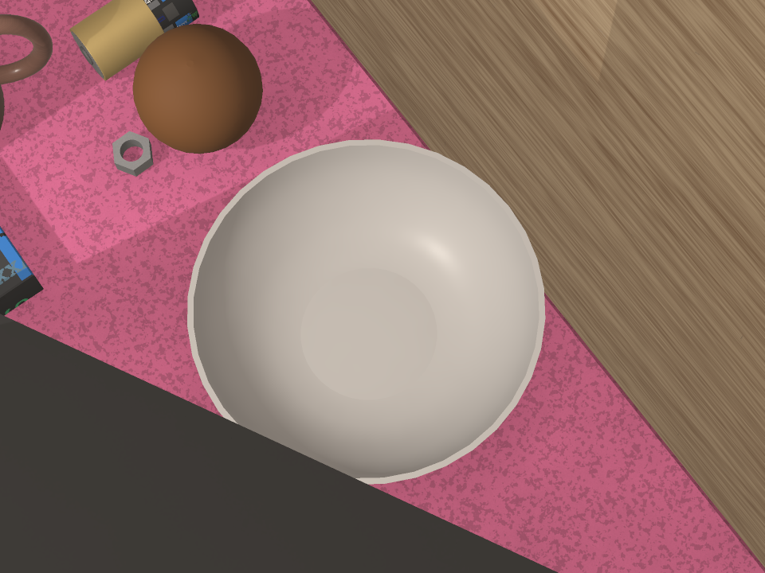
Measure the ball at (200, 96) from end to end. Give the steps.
True span ≈ 6.6 cm
Opposite edges: (177, 27), (218, 150)
Span in pixels = √((218 - 177)² + (150 - 27)²) = 130 px
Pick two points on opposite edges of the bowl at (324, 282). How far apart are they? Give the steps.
True span ≈ 17.4 cm
Opposite edges: (210, 229), (531, 378)
Span in pixels = √((531 - 210)² + (378 - 229)²) = 354 px
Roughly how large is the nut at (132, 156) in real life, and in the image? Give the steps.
True span ≈ 2.4 cm
Opposite edges: (130, 131), (135, 175)
Span in pixels = √((135 - 130)² + (175 - 131)²) = 44 px
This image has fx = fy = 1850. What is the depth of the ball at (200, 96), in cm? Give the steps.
Distance = focal length · true span / span in pixels = 1850 · 6.6 / 130 = 93.9 cm
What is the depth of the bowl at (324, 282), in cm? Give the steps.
Distance = focal length · true span / span in pixels = 1850 · 17.4 / 354 = 90.9 cm
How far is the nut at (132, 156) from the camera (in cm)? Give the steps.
Distance = focal length · true span / span in pixels = 1850 · 2.4 / 44 = 100.9 cm
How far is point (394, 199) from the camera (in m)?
0.951
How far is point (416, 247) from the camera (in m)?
0.957
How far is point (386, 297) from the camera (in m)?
0.954
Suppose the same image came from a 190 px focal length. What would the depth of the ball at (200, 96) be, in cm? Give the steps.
Distance = focal length · true span / span in pixels = 190 · 6.6 / 130 = 9.6 cm
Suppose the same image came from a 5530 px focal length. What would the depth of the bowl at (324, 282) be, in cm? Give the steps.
Distance = focal length · true span / span in pixels = 5530 · 17.4 / 354 = 271.8 cm
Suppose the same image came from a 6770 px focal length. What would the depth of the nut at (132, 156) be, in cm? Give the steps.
Distance = focal length · true span / span in pixels = 6770 · 2.4 / 44 = 369.3 cm
